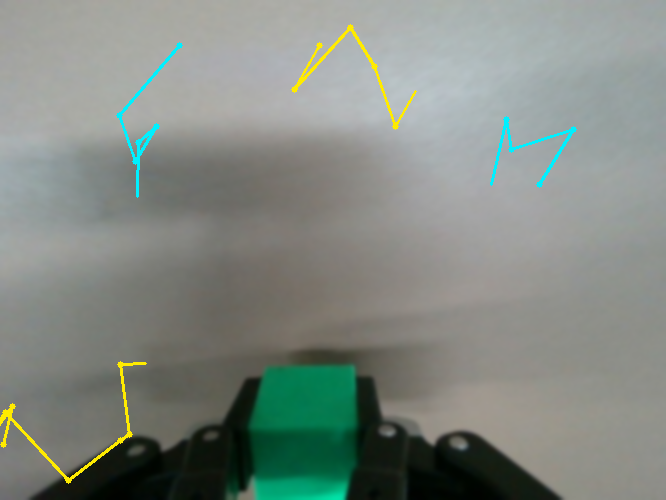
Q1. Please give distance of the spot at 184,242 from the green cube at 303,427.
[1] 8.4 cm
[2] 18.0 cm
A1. 1

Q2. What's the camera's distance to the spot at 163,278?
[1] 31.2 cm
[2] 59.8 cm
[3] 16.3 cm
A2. 3

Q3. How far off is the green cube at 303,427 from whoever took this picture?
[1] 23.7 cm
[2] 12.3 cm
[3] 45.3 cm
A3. 2

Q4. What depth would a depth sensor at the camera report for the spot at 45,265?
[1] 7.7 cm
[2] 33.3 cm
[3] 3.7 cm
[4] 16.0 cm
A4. 4

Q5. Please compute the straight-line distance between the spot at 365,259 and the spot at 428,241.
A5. 2.6 cm

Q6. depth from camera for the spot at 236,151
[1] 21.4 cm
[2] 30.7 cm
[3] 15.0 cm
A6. 3

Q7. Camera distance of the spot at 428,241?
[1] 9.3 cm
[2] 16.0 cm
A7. 2

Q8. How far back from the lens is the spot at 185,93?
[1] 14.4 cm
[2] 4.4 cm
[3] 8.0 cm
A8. 1

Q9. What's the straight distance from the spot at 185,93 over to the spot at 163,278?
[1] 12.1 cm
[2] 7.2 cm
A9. 2

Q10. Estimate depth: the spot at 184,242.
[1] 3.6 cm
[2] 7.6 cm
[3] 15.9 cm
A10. 3

